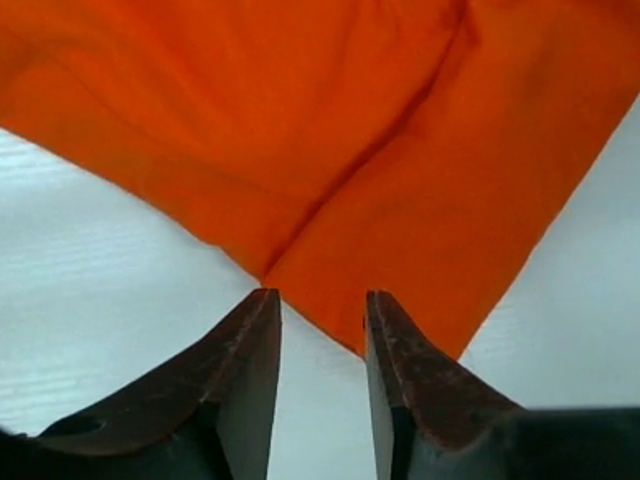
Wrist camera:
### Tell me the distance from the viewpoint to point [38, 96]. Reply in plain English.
The depth is 26.1 centimeters.

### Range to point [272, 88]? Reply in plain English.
Somewhere near 27.6 centimeters.

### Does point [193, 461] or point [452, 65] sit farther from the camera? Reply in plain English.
My answer is point [452, 65].

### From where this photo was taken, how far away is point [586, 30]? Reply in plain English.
Close to 30.4 centimeters.

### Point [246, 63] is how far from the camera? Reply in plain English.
27.5 centimeters from the camera.

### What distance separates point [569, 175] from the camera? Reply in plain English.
Around 30.7 centimeters.

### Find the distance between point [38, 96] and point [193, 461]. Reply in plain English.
Estimated: 22.9 centimeters.

